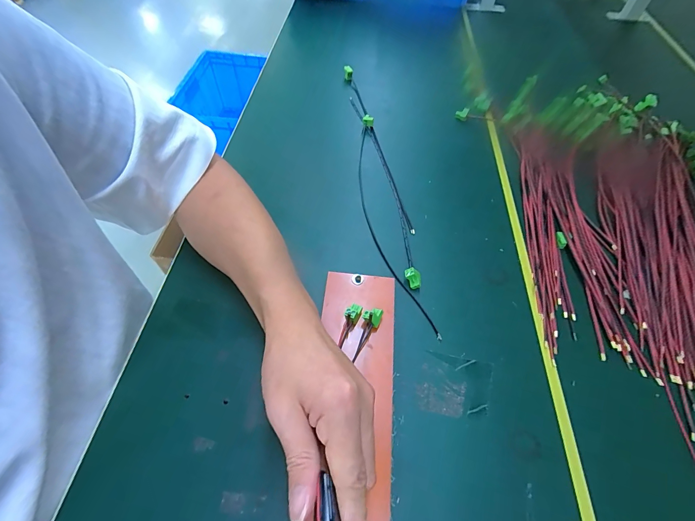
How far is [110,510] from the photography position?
0.238 metres

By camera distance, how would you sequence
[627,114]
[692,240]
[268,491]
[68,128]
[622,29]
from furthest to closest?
[622,29] > [627,114] > [692,240] > [268,491] > [68,128]

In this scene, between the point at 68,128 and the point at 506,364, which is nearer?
the point at 68,128

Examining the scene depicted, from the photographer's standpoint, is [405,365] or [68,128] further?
[405,365]

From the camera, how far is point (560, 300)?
350 mm

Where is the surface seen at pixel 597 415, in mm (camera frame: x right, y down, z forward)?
(222, 138, 292)

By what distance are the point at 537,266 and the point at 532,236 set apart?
0.041 m

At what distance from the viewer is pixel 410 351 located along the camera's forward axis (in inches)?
12.48

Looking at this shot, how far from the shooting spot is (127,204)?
303mm

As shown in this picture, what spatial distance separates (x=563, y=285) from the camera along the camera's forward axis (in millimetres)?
359

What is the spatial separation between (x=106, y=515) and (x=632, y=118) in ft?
2.366

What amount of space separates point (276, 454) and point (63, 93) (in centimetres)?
30.0

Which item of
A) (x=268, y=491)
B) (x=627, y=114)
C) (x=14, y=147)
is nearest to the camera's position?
(x=14, y=147)

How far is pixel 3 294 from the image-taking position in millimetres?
187

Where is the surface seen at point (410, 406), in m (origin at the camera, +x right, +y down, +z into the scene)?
(0.056, 0.128, 0.288)

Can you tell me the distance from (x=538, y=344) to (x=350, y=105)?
45.2 cm

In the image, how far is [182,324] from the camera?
330 millimetres

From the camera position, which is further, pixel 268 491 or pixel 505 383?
pixel 505 383

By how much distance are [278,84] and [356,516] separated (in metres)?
0.756

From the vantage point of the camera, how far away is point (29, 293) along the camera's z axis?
0.642 feet

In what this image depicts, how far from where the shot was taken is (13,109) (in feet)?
0.604

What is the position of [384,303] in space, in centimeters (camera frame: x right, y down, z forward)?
(3.7, 4.3, 32.9)

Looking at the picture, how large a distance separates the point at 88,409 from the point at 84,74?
25.6cm
